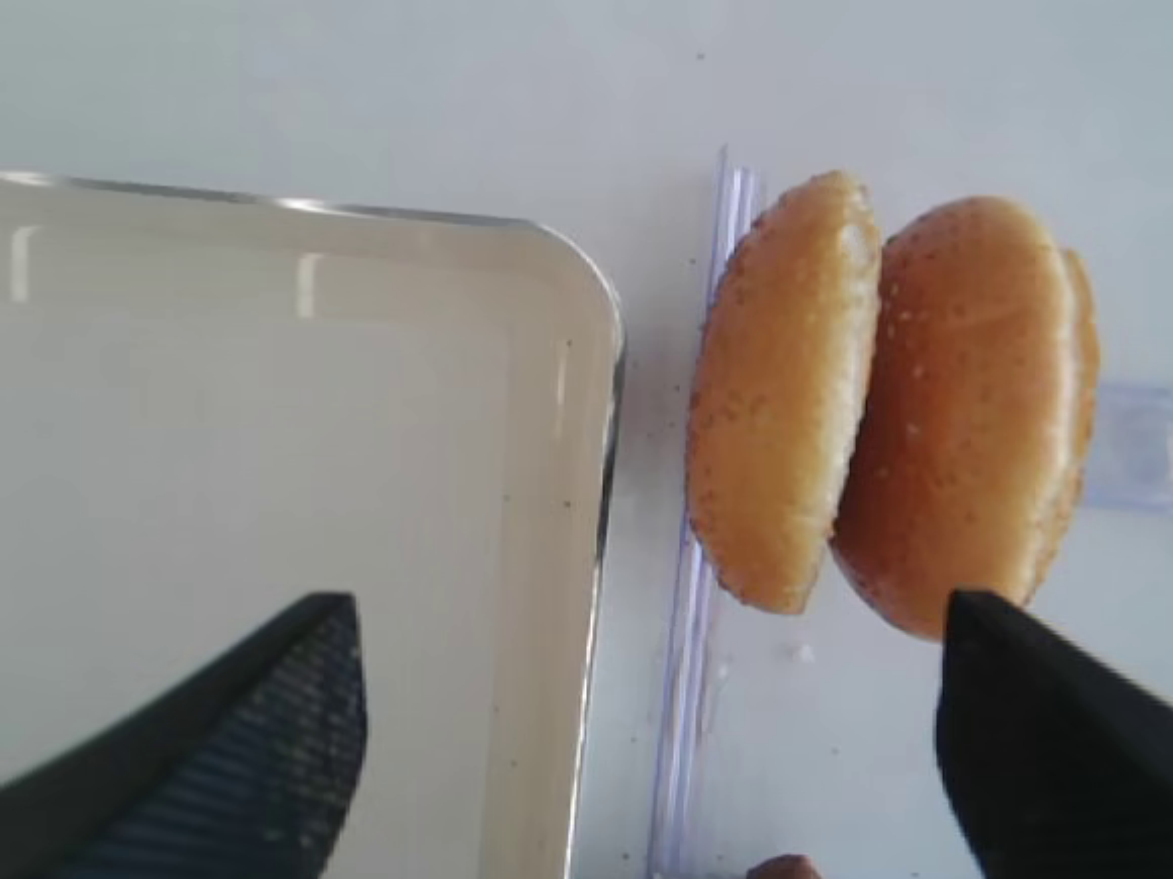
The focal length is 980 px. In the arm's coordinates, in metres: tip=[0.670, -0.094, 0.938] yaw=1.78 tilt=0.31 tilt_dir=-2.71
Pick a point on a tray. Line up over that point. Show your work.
Tray: pixel (276, 399)
Going straight down, the gripper lands at: (682, 503)
Error right in the image ≈ -0.109 m
Error up in the image ≈ 0.027 m
Image right, in the arm's axes = (cos(yaw), sin(yaw)) = (cos(1.78), sin(1.78)) = (-0.208, 0.978)
Image up, in the arm's axes = (-sin(yaw), cos(yaw)) = (-0.978, -0.208)
Move = error right × image right + error up × image up = -0.109 × (-0.208, 0.978) + 0.027 × (-0.978, -0.208) = (-0.004, -0.112) m
New position = tip + move = (0.670, -0.094) + (-0.004, -0.112) = (0.666, -0.206) m
Length of the move = √((-0.004)² + (-0.112)²) = 0.112 m
Lined up before the move (within 0.02 m)? 0.112 ≥ 0.02, so no
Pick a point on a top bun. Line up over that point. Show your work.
Top bun: pixel (779, 388)
Going straight down, the gripper lands at: (682, 503)
Error right in the image ≈ 0.019 m
Error up in the image ≈ 0.033 m
Image right, in the arm's axes = (cos(yaw), sin(yaw)) = (cos(1.78), sin(1.78)) = (-0.208, 0.978)
Image up, in the arm's axes = (-sin(yaw), cos(yaw)) = (-0.978, -0.208)
Move = error right × image right + error up × image up = 0.019 × (-0.208, 0.978) + 0.033 × (-0.978, -0.208) = (-0.036, 0.012) m
New position = tip + move = (0.670, -0.094) + (-0.036, 0.012) = (0.634, -0.082) m
Length of the move = √((-0.036)² + 0.012²) = 0.038 m
Lined up before the move (within 0.02 m)? 0.038 ≥ 0.02, so no
